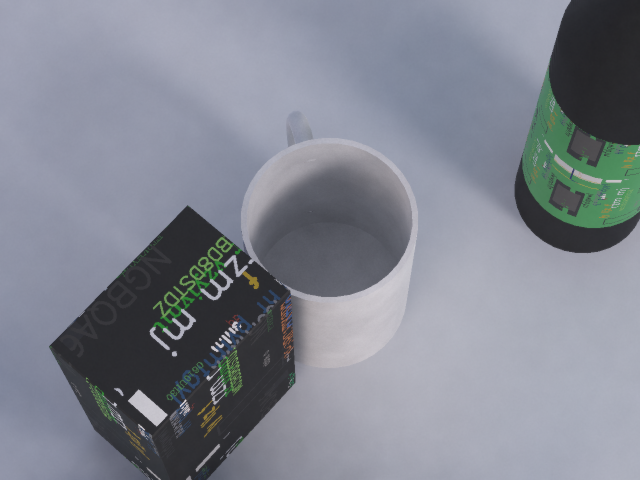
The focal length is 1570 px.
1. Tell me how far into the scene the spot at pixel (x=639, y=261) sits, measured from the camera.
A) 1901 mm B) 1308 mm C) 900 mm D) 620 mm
C
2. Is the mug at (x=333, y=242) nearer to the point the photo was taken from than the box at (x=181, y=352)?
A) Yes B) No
B
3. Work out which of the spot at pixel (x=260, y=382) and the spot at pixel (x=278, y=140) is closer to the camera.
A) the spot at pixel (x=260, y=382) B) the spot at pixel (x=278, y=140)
A
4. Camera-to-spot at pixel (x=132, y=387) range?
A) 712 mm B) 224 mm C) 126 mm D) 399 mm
A
